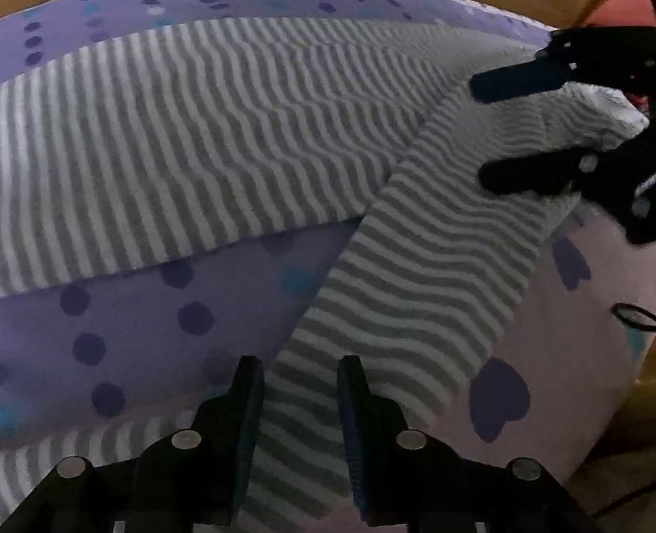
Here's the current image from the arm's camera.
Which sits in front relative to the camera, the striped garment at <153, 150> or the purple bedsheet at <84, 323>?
The purple bedsheet
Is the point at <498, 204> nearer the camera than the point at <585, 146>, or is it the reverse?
The point at <585, 146>
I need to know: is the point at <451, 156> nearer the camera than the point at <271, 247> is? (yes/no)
No
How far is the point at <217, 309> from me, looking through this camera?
Approximately 12.9 cm
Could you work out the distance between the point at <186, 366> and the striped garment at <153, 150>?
Approximately 9.1 cm
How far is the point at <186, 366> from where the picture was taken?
Approximately 11.8 cm
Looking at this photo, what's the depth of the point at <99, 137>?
Approximately 13.9 cm
